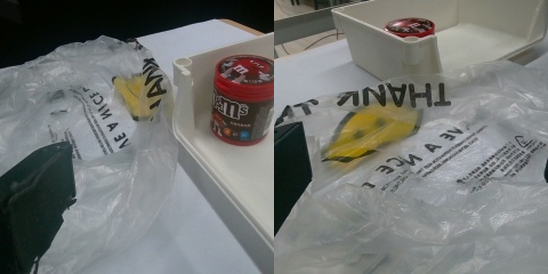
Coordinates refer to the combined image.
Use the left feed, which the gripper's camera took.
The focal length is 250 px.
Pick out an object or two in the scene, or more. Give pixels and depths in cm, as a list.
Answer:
- red candy can (245, 98): 21.3 cm

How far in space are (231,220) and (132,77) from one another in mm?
235

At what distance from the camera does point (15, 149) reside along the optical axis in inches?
9.40

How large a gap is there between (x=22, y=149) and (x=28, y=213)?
0.240m

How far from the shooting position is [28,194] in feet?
0.216

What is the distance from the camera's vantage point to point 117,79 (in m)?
0.353

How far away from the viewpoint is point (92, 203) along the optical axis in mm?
196

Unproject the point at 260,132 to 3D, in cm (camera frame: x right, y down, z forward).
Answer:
(12.7, -0.4, 24.1)

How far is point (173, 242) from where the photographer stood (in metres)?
0.190

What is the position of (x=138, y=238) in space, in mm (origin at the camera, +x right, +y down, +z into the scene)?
(2, 72, 176)

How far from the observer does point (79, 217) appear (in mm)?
189

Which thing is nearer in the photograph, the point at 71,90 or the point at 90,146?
the point at 90,146

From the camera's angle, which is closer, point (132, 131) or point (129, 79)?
point (132, 131)

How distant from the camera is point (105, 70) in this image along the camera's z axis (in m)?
0.382

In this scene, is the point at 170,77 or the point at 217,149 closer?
the point at 217,149

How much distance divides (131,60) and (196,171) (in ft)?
0.658

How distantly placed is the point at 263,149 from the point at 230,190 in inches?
3.45

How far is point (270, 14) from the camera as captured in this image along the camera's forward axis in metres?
1.282
